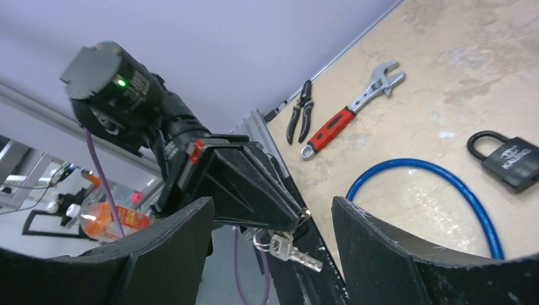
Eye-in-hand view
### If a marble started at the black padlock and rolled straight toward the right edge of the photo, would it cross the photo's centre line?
no

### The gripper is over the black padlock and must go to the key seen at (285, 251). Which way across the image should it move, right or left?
left

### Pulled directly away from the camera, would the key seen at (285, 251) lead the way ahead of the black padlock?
no

